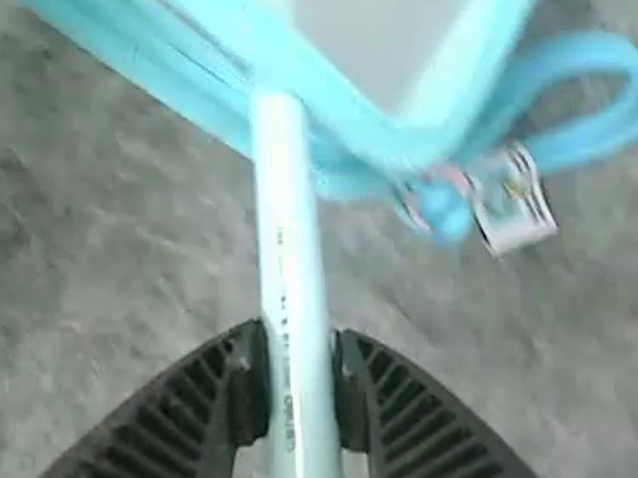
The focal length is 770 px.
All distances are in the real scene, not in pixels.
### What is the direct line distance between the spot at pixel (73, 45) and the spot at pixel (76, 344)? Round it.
Approximately 9 cm.

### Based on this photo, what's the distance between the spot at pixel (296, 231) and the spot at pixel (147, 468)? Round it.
Approximately 6 cm.

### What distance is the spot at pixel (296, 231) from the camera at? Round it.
Approximately 14 cm.

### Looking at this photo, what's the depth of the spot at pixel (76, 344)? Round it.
Approximately 25 cm.

